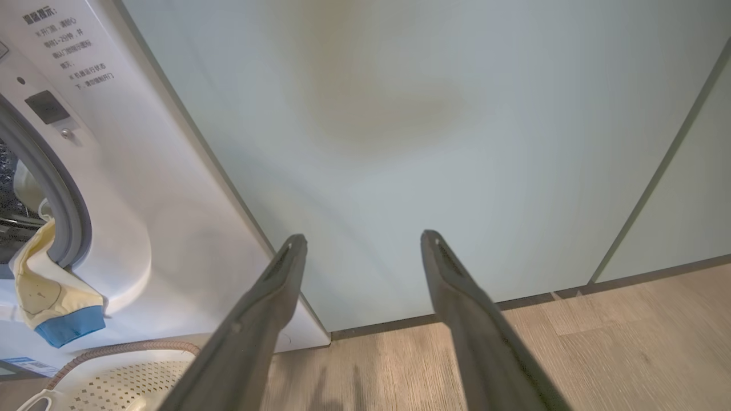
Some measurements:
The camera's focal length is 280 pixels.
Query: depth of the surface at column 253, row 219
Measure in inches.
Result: 11.2 in
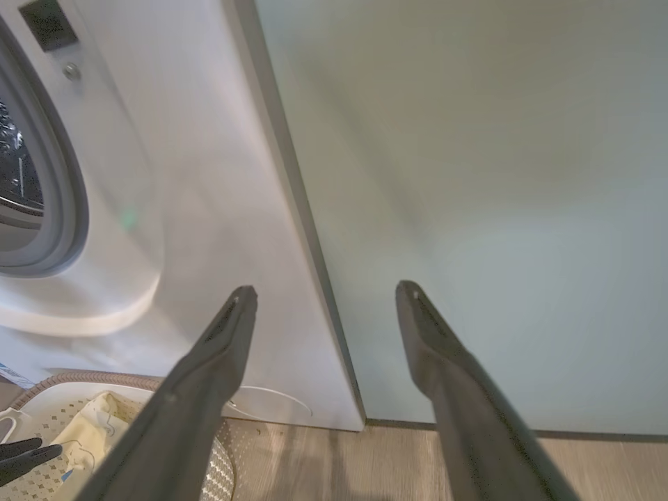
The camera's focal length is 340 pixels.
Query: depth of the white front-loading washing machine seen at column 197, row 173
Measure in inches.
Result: 7.4 in
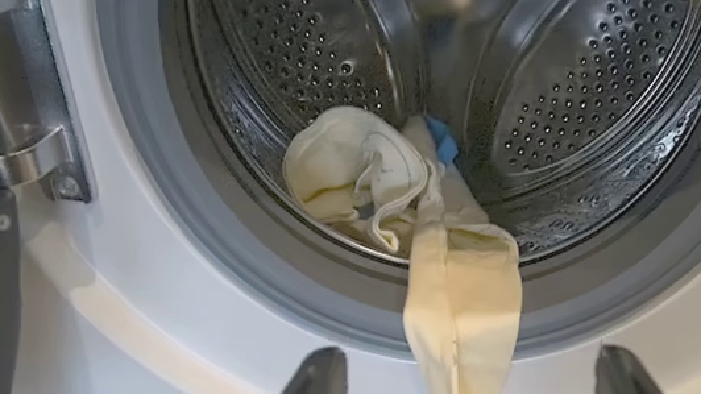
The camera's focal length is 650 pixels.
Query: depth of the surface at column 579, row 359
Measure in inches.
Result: 14.9 in
